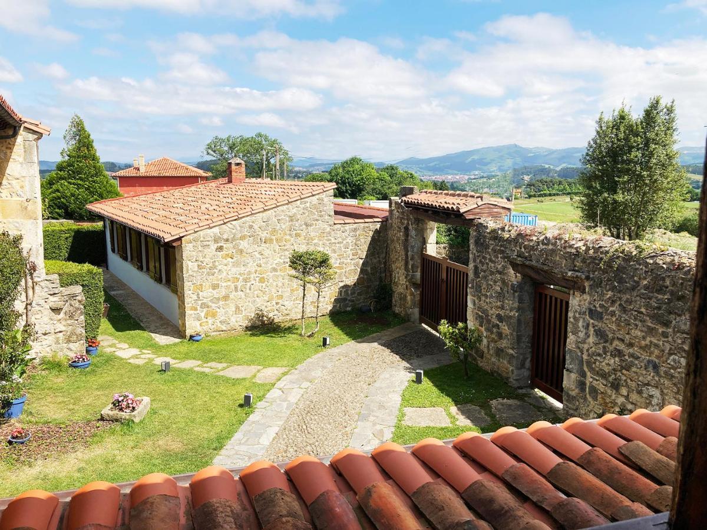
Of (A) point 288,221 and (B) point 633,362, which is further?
(A) point 288,221

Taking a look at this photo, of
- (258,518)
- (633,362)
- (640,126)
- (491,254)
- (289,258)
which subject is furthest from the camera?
(640,126)

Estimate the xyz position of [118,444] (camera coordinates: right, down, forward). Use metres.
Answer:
(-3.47, 2.66, 8.02)

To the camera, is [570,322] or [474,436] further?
[570,322]

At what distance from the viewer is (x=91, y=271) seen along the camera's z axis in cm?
1248

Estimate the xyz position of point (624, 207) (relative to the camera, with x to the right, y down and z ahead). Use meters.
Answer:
(13.70, -2.91, 27.45)

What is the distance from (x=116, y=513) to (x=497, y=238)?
860 cm

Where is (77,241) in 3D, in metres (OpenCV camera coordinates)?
(-11.24, -0.95, 22.09)

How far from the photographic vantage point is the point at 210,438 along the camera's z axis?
828 cm

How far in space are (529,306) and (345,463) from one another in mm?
7238

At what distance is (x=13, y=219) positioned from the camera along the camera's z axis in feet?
36.8

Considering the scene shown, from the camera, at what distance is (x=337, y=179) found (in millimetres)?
52906

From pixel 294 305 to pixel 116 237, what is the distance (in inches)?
369

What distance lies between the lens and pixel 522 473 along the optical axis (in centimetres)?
310

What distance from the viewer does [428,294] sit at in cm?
1388

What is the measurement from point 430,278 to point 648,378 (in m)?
7.15

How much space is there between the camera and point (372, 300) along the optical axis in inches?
632

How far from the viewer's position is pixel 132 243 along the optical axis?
18.3 m

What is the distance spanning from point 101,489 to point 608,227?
96.9ft

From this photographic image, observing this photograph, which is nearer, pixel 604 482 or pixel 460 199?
pixel 604 482

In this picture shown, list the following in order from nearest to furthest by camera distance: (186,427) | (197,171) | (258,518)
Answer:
(258,518) < (186,427) < (197,171)

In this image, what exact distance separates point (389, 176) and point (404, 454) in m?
57.0

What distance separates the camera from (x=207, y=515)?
101 inches
